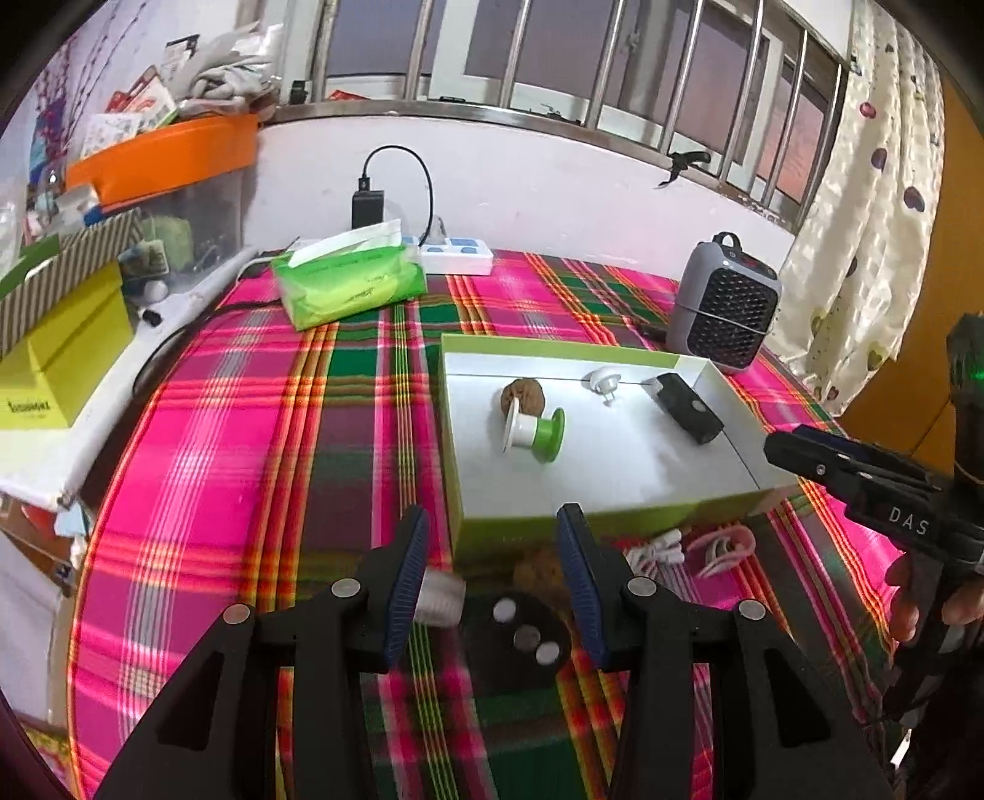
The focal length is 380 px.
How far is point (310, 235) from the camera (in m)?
0.494
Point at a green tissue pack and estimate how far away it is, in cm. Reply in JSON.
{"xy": [323, 290], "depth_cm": 29.4}
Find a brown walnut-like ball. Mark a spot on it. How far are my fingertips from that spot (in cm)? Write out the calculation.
Where the fingertips would meet: pixel (491, 516), depth ≈ 13.1 cm
Brown walnut-like ball: pixel (527, 390), depth ≈ 23.5 cm
Forward = object depth - fingertip depth = 23.5 - 13.1 = 10.4 cm
Right of the fingertips ≈ 2.3 cm
Down from the fingertips ≈ -5.2 cm
Total distance = sqrt(forward^2 + right^2 + down^2) = sqrt(10.4^2 + 2.3^2 + (-5.2)^2) = 11.9 cm
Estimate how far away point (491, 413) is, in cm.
25.3
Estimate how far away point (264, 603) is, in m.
0.137
